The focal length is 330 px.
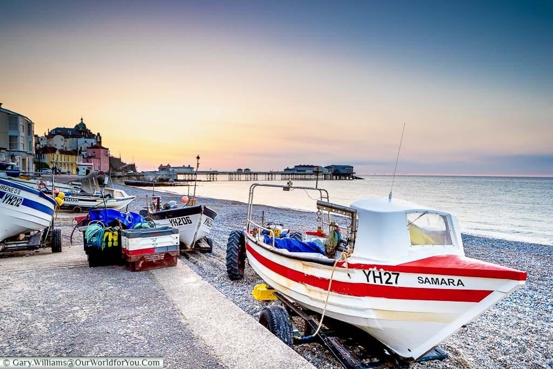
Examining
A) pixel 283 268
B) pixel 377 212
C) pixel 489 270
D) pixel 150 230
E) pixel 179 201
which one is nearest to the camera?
pixel 489 270

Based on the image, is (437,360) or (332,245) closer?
(437,360)

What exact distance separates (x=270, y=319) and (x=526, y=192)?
88724 millimetres

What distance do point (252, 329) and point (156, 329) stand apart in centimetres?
134

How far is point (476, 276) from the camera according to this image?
128 inches

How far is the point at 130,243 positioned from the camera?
7.21 metres

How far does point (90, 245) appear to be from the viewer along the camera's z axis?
25.3ft

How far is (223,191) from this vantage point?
2734 inches

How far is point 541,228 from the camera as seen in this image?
79.4 ft

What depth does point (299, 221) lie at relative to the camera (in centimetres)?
2319

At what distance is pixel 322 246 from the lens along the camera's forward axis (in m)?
5.99

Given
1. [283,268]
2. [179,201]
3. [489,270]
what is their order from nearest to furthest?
[489,270] < [283,268] < [179,201]

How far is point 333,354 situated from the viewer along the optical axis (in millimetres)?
4195

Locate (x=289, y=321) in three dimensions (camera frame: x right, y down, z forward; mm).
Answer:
(171, 1837, 4426)

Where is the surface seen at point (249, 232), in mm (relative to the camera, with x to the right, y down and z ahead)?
(-616, 1108, 7586)

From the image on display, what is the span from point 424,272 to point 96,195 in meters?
22.8

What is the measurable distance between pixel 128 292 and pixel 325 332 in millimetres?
3730

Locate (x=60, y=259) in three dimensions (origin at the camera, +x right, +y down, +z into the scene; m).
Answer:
(-5.62, 1.96, 8.58)

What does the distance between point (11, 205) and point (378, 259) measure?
393 inches

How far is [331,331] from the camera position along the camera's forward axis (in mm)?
4656

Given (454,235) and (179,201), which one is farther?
(179,201)

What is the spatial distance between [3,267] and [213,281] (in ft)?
16.1

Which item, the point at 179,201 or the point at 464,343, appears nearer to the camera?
the point at 464,343
